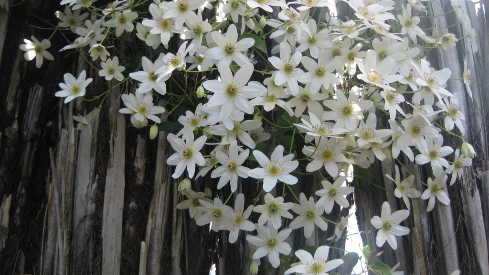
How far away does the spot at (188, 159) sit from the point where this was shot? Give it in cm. ~76.1 cm
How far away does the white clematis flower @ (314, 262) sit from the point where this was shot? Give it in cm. ~73.4 cm
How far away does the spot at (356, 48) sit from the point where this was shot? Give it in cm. ~78.6 cm
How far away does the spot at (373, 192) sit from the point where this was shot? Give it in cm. ~85.5 cm
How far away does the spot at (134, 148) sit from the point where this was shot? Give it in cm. ~87.7 cm
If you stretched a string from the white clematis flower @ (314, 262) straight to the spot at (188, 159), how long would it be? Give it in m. ~0.186 m
